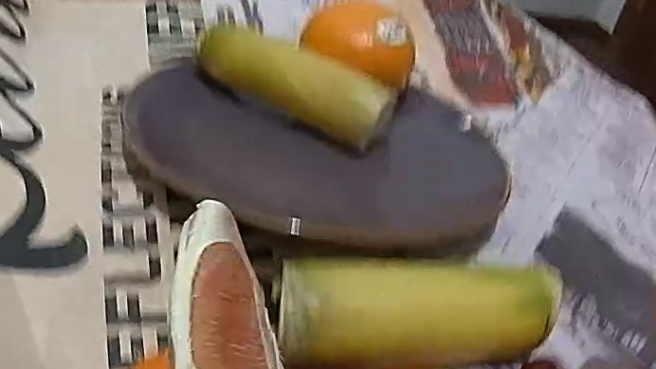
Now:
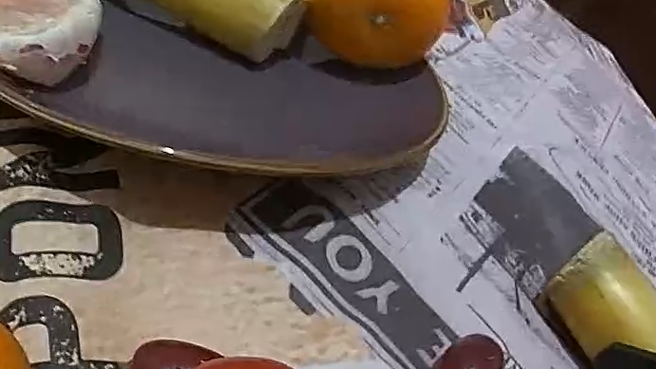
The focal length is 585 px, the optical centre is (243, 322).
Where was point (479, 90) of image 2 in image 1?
[534, 156]
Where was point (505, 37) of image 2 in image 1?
[553, 104]
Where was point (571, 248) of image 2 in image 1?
[613, 285]
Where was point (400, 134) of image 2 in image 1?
[475, 203]
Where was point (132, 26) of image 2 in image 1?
[257, 125]
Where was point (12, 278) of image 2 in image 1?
hidden
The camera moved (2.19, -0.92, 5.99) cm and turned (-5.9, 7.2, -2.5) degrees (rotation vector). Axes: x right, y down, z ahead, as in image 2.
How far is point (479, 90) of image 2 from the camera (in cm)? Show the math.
In image 1: (534, 156)
Lens distortion: too large to triangulate
Depth: about 24.7 cm
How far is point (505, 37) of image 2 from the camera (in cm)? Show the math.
In image 1: (553, 104)
Lens distortion: too large to triangulate
Depth: about 28.6 cm
